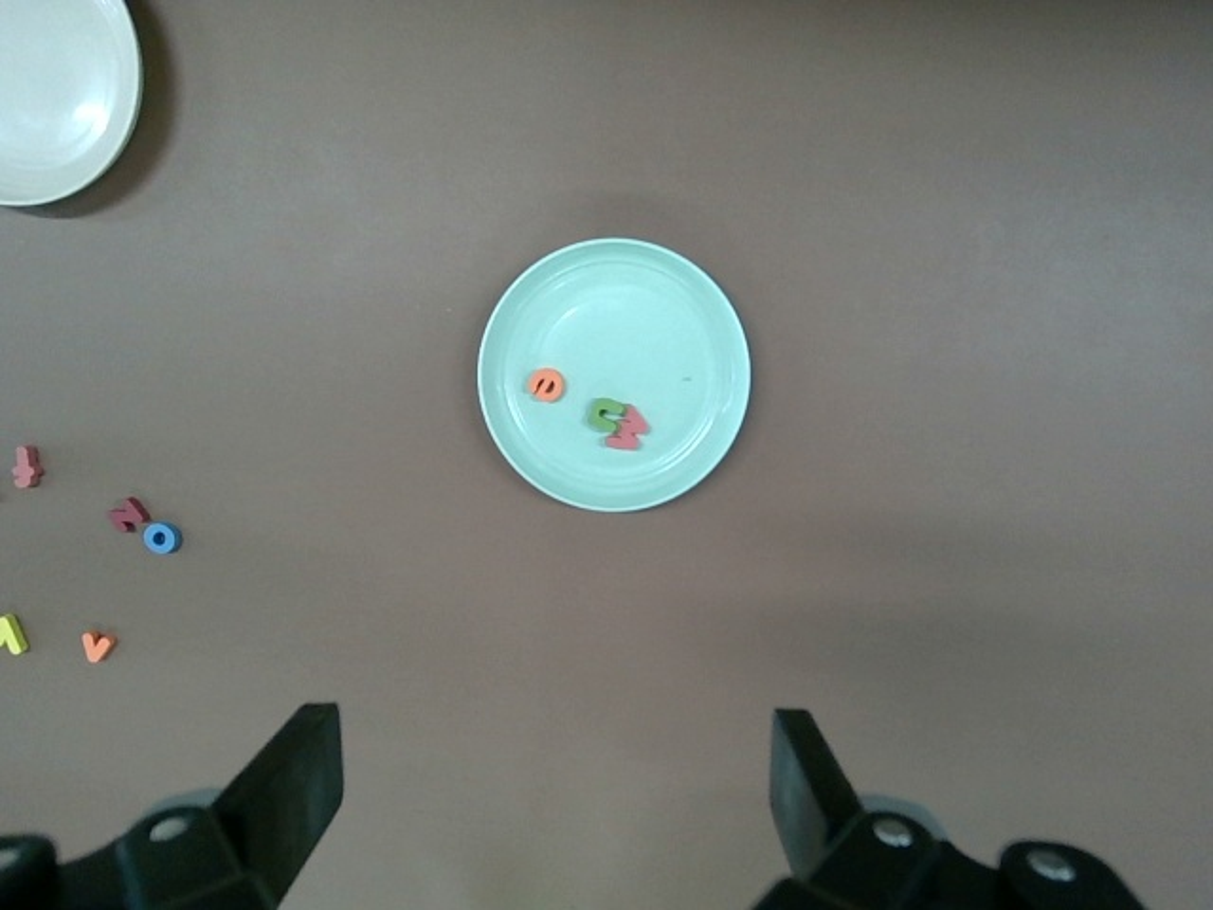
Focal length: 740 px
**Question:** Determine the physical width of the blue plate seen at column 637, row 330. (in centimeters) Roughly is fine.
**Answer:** 20 cm

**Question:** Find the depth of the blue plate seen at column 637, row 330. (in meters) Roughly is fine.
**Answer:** 0.55 m

